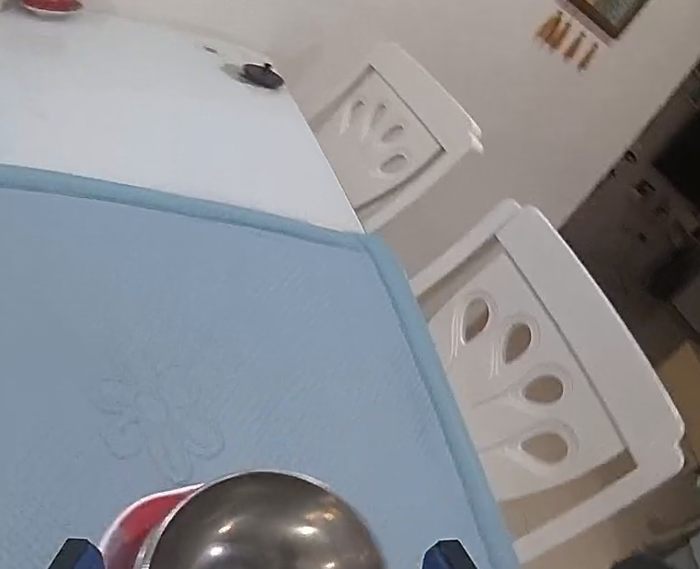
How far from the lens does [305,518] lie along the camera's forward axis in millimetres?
230

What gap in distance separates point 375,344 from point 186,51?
673mm

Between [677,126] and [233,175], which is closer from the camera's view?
[233,175]

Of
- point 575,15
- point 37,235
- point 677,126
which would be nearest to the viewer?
point 37,235

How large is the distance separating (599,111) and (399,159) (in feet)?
3.007

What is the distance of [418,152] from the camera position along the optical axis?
84.4cm

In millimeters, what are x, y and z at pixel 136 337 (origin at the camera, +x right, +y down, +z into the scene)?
(-156, 36, 393)

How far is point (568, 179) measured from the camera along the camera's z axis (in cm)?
162.5

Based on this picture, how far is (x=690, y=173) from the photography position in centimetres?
369.9

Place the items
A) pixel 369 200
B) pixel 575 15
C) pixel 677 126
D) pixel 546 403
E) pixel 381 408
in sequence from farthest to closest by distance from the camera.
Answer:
pixel 677 126, pixel 575 15, pixel 369 200, pixel 546 403, pixel 381 408

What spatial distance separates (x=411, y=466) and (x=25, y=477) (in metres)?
0.298

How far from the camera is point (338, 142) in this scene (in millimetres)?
981

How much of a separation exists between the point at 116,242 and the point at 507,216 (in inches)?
17.08

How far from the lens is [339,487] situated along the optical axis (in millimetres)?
391

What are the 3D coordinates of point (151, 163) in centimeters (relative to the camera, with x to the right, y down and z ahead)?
(-21.3, -14.1, 59.0)

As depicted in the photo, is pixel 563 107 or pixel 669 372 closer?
pixel 563 107

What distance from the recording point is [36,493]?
27.0cm

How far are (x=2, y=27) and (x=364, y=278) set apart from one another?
0.683 meters

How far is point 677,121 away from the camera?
3369 millimetres

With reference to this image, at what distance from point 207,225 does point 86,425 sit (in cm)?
25.9

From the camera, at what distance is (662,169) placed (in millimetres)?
3649

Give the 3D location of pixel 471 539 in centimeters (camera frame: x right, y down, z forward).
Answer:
(10.5, 20.1, 41.9)

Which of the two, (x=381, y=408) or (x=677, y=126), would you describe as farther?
(x=677, y=126)
